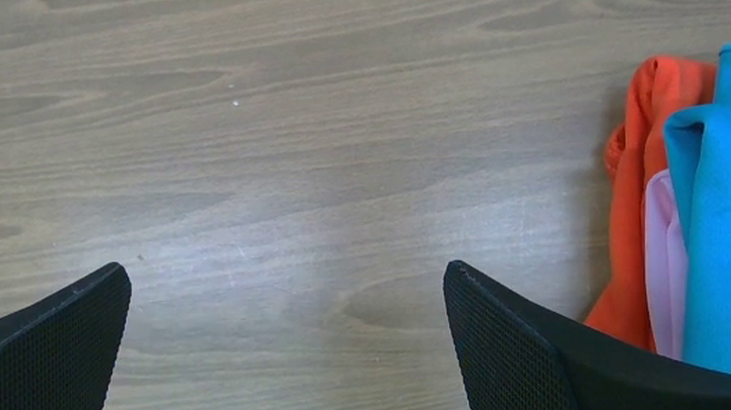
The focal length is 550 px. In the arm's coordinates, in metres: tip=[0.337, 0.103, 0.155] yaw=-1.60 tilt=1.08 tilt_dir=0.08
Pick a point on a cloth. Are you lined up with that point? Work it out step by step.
Cloth: at (703, 135)
Going straight down, the gripper lands at: (349, 292)
Gap right in the picture: about 0.134 m
Gap up in the picture: about 0.048 m
Picture right, in the arm's axes = (cos(yaw), sin(yaw)) = (cos(-1.60), sin(-1.60)) = (-0.029, -1.000)
Picture up, in the arm's axes = (-sin(yaw), cos(yaw)) = (1.000, -0.029)
Move = gap right * picture right + gap up * picture up = 0.134 * (-0.029, -1.000) + 0.048 * (1.000, -0.029) = (0.044, -0.135) m
Goal = tip + move = (0.337, 0.103) + (0.044, -0.135) = (0.381, -0.032) m
Distance to move = sqrt(0.044^2 + (-0.135)^2) = 0.142 m
Lined up (within 0.02 m)? 0.142 >= 0.02, so no
